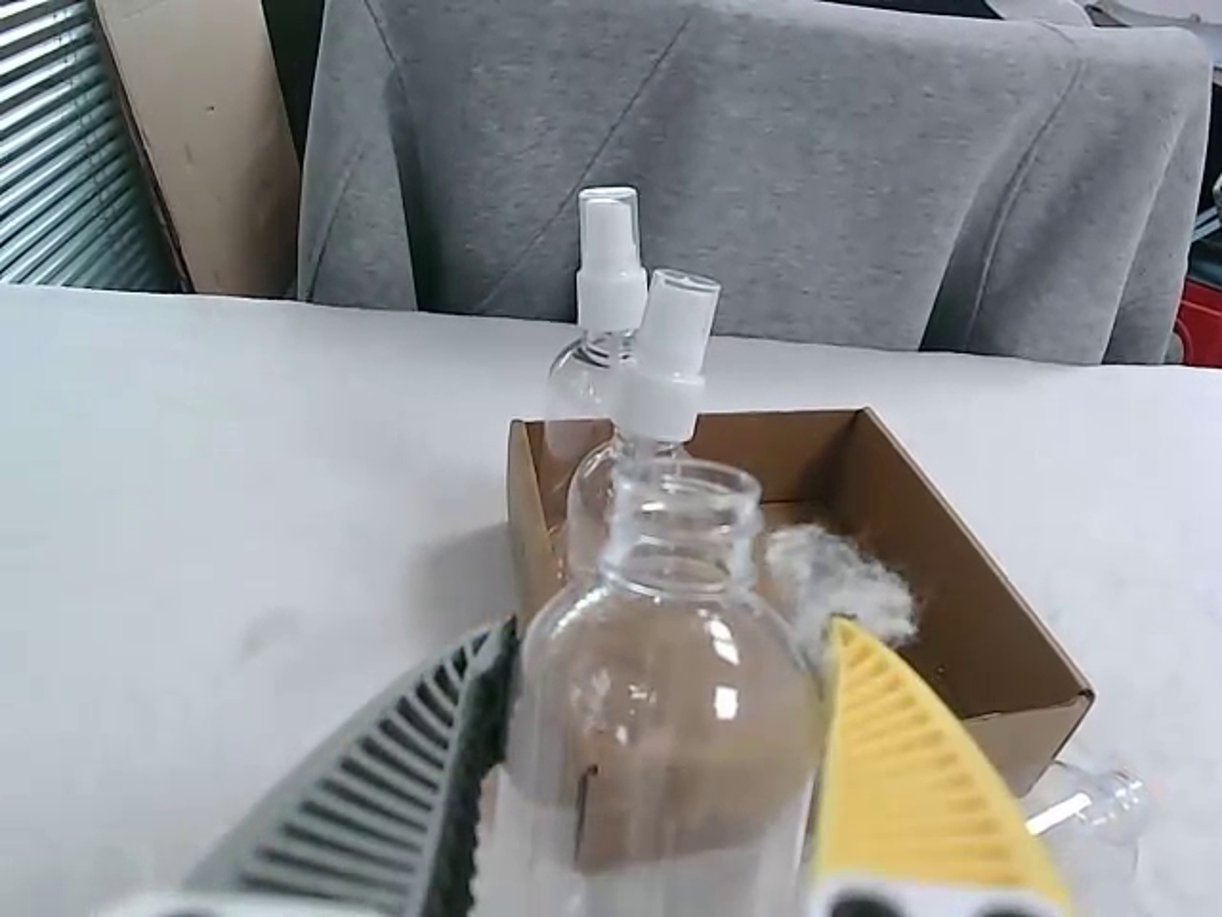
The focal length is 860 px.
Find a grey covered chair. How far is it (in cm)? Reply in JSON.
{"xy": [766, 172], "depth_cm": 44.4}
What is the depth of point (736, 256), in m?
0.472
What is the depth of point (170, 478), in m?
0.364
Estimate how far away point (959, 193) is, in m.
0.461
